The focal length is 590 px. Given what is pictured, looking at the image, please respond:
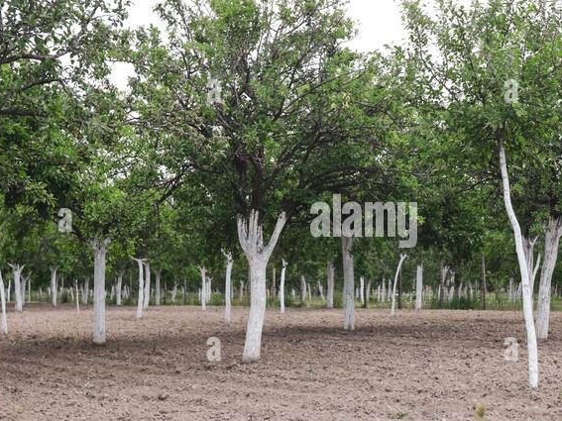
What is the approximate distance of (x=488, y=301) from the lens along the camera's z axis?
6305 cm

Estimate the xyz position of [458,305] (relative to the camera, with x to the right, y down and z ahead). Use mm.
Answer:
(17818, 9504, 55944)

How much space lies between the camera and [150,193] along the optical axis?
1786cm

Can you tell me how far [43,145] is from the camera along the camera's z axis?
40.2 feet

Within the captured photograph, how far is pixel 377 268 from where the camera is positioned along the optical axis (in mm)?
52791

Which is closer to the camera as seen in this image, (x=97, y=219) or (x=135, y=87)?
(x=135, y=87)

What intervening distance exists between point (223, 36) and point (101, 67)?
269 inches

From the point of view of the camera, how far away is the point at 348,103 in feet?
53.0

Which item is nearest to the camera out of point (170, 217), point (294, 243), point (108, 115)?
point (108, 115)

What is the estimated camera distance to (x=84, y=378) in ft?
55.5

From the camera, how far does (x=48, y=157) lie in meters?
12.7

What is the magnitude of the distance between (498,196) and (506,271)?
45.0m

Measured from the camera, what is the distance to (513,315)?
1514 inches

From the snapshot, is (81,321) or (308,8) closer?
(308,8)

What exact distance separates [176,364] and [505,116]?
12.7 meters

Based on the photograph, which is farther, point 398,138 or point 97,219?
point 97,219

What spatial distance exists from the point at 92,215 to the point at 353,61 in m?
9.41

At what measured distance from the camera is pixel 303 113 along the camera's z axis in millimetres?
16982

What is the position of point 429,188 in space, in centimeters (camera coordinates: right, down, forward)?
(501, -71, 1916)

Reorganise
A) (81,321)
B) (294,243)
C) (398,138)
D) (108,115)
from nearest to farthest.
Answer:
(108,115) → (398,138) → (294,243) → (81,321)

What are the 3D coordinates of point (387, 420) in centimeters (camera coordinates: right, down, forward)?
(204, 401, 1065)

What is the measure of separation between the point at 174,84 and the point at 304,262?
27180 millimetres

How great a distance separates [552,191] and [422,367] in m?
8.08
